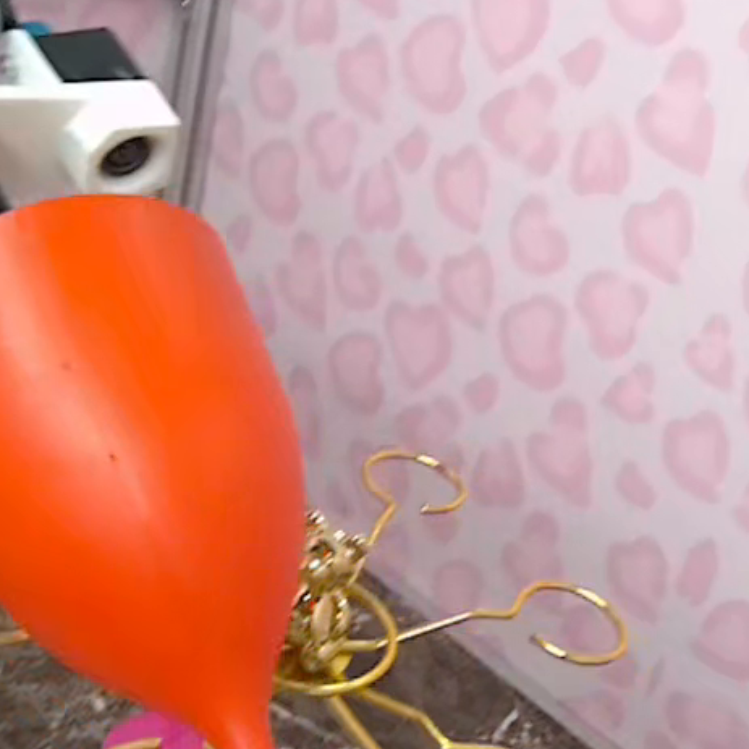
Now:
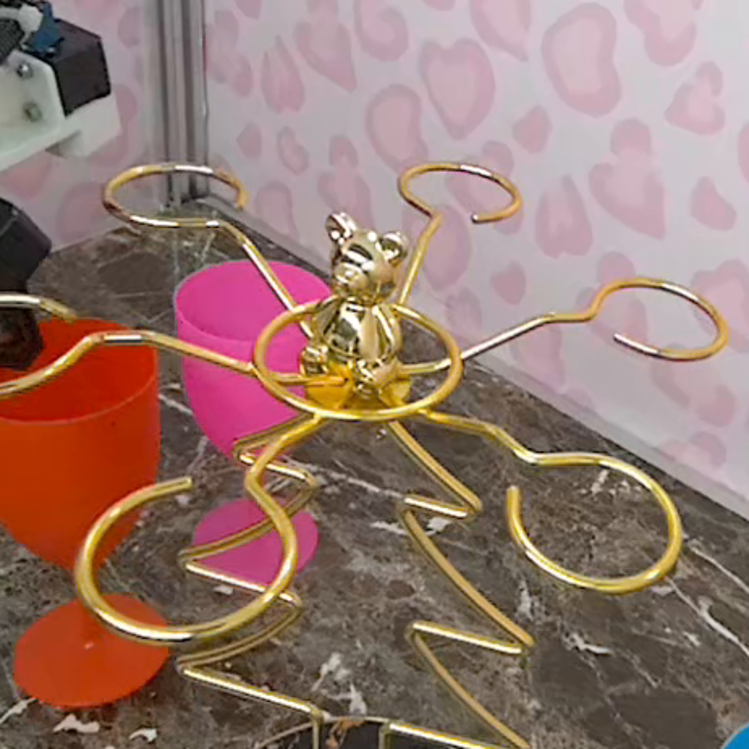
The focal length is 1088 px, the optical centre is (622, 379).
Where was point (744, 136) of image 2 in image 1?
[669, 431]
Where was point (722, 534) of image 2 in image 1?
out of view
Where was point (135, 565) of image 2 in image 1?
out of view
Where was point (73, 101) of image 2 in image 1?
hidden
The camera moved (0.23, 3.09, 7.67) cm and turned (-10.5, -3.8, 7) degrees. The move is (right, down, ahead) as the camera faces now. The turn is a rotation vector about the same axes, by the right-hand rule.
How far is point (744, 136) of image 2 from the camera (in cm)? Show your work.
Same point in image 1: (669, 431)
Lens distortion: small, but non-square pixels can throw off triangulation
Estimated depth ≈ 72.9 cm
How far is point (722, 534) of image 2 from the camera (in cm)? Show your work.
Same point in image 1: out of view, so can't triangulate
Estimated depth ≈ 77.3 cm
